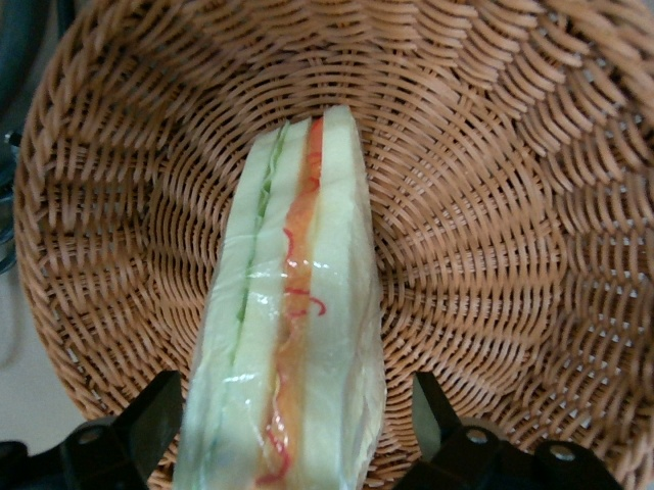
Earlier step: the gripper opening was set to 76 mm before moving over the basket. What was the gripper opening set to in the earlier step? 76 mm
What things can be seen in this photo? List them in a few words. Wrapped sandwich, wicker basket, black gripper jaws
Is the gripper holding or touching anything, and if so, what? The gripper doesn't appear to be holding anything; its jaws are open on either side of the wrapped sandwich.
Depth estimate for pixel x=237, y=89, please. Around 18.7 centimeters.
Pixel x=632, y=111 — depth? Around 12.6 centimeters.
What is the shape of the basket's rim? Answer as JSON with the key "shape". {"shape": "round"}
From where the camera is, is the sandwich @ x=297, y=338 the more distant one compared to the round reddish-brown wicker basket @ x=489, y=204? No.
